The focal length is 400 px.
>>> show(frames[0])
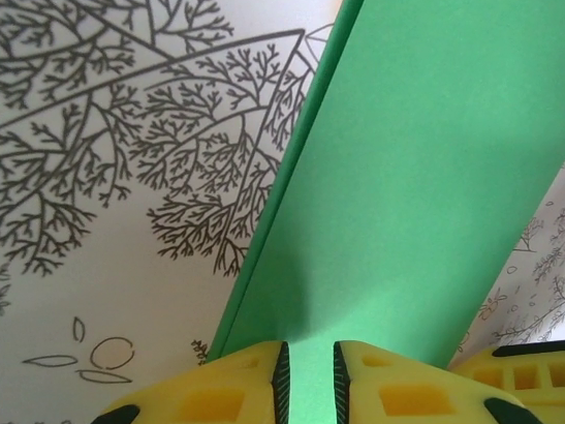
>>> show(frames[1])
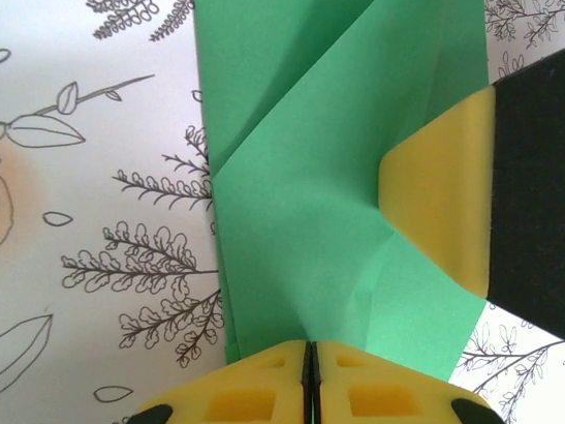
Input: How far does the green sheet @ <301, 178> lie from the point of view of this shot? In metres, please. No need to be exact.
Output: 0.10
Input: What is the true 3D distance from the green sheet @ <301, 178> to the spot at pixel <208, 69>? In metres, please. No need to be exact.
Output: 0.03
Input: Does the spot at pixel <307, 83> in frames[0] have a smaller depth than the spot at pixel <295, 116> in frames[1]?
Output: Yep.
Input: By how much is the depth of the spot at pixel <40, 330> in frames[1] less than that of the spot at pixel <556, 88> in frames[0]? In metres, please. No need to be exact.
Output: 0.04
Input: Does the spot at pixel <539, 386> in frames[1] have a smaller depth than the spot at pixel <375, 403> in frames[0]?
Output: Nope.
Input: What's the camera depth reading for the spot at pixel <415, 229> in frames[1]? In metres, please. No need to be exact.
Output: 0.08
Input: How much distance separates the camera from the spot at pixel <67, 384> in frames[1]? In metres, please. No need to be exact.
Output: 0.08
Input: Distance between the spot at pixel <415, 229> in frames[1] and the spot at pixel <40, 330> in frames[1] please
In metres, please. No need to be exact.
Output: 0.08
